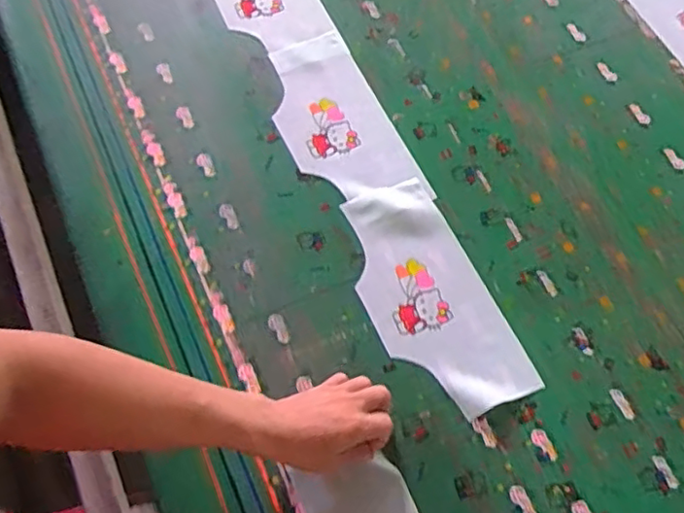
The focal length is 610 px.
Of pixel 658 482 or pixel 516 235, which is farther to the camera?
pixel 516 235

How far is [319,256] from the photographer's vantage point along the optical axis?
0.71 metres

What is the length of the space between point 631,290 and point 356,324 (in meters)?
0.33

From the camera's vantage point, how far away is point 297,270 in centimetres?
70.0

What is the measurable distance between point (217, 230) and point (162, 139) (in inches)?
5.68

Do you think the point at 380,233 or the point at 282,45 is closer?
the point at 380,233

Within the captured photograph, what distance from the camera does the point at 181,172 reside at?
74.3 centimetres

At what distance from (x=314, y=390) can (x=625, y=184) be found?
0.49 m

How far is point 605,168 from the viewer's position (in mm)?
796

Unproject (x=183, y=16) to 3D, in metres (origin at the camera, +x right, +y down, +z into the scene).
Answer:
(-0.221, -0.334, 0.849)

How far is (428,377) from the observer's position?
65.7cm

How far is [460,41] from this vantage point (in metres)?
0.86

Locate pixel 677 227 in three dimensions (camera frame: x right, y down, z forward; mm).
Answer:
(419, -36, 762)

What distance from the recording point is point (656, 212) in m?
0.77

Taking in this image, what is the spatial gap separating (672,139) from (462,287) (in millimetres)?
376

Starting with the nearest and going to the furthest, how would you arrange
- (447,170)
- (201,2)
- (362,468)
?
(362,468)
(447,170)
(201,2)

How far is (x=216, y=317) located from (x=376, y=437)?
0.722 ft

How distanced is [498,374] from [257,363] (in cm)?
26.0

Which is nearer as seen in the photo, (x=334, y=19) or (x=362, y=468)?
(x=362, y=468)

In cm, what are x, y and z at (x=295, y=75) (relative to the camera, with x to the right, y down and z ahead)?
(-6.2, -24.2, 81.6)

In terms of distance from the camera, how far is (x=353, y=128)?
2.580 ft

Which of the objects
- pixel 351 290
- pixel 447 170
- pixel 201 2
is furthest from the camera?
pixel 201 2

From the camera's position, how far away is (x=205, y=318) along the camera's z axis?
0.67 metres
